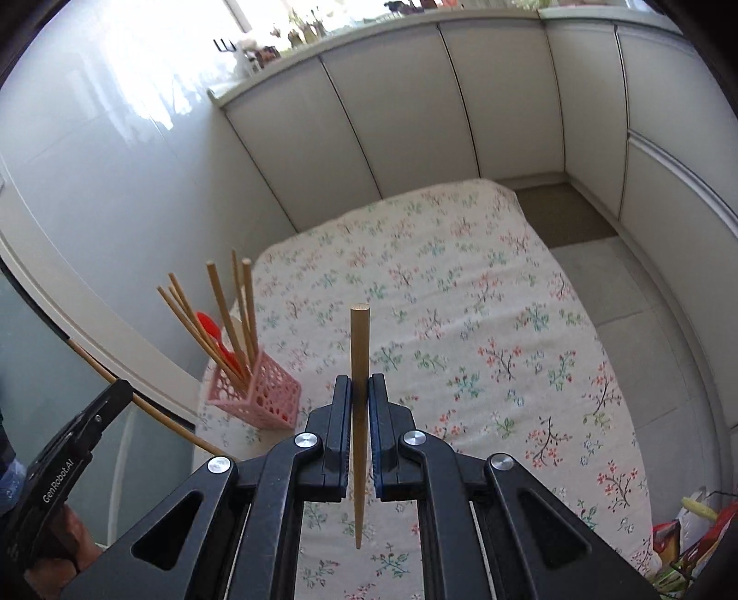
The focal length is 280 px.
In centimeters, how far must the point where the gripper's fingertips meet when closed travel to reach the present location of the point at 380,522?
21.8

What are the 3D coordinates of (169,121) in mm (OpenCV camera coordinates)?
(-549, -547, 531)

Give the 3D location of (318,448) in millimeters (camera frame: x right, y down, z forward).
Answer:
(-12, 38, 72)

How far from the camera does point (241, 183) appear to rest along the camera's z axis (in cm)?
86.0

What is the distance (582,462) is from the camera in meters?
0.193

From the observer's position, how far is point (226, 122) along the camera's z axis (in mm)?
788

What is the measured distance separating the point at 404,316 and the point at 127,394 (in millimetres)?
353

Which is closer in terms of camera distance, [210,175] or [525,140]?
[210,175]

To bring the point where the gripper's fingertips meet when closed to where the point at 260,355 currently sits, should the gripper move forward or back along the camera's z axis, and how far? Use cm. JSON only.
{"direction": "forward", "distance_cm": 18.3}

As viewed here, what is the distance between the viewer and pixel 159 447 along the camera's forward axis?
1.089 ft

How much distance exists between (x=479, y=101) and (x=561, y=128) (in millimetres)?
366

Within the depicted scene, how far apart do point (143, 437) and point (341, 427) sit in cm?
42.4

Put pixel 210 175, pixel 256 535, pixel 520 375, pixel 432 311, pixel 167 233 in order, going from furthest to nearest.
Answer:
pixel 210 175
pixel 167 233
pixel 432 311
pixel 520 375
pixel 256 535

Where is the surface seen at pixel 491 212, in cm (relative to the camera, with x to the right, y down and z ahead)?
(24.7, -18.9, 47.3)

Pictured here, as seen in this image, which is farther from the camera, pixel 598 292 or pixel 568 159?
pixel 568 159

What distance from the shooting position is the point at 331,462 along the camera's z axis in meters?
0.069

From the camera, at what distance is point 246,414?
310 millimetres

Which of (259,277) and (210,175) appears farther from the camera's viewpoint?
(210,175)

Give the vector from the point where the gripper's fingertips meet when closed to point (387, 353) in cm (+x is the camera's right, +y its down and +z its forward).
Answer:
(3.5, 1.9, 24.4)

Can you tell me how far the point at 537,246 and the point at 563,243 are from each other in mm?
549

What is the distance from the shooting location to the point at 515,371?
0.950ft

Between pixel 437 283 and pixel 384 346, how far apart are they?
13.1cm

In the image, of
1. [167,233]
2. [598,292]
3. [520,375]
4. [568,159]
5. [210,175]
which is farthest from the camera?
[568,159]

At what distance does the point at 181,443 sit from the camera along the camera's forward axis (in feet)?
1.257

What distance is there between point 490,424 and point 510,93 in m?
1.043

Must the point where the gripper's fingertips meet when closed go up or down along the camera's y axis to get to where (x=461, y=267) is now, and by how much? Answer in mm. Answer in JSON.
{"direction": "up", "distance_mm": 107}

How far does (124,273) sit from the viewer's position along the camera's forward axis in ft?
1.404
